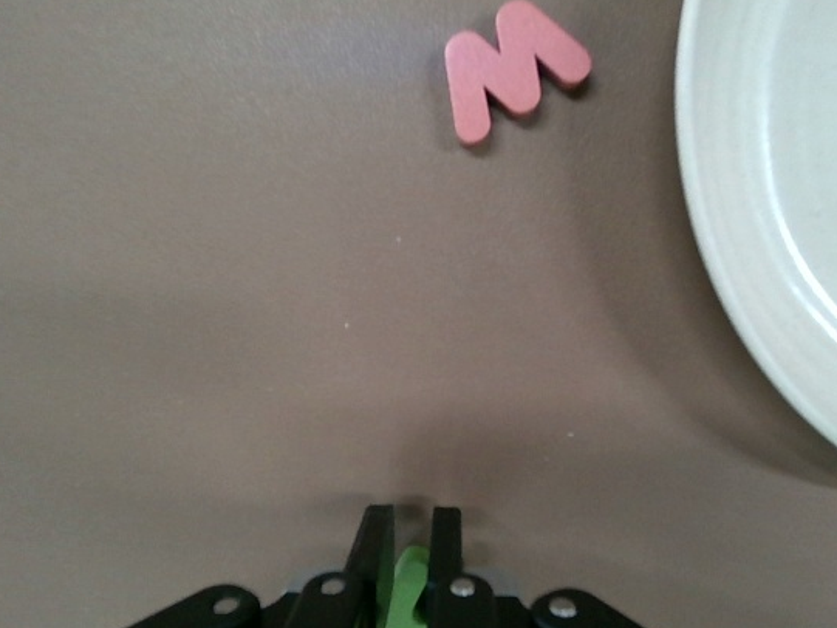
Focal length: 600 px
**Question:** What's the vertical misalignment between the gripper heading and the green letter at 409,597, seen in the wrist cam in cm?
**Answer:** down by 1.4 cm

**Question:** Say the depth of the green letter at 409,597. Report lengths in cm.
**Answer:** 16.4 cm

